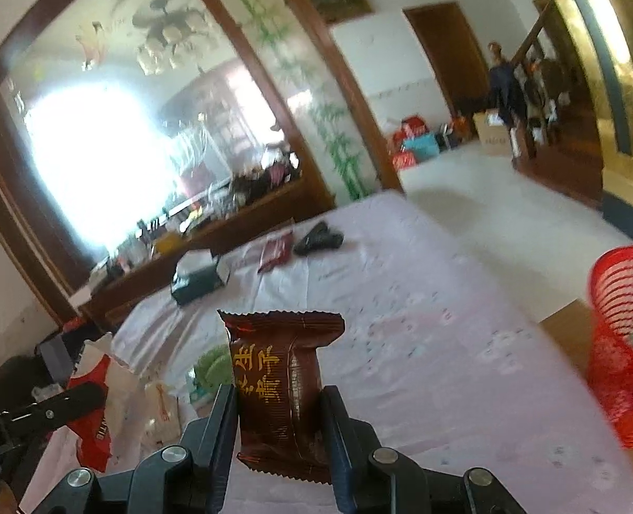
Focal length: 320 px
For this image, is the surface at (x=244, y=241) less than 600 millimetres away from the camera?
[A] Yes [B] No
B

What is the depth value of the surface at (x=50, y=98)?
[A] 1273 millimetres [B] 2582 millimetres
A

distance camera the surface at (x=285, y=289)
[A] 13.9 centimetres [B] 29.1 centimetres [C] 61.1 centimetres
C

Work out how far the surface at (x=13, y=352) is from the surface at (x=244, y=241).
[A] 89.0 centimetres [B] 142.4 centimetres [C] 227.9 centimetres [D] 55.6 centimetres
B

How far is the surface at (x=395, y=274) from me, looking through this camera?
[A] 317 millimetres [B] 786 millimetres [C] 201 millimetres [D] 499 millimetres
D

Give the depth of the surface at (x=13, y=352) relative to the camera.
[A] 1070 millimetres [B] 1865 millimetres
A

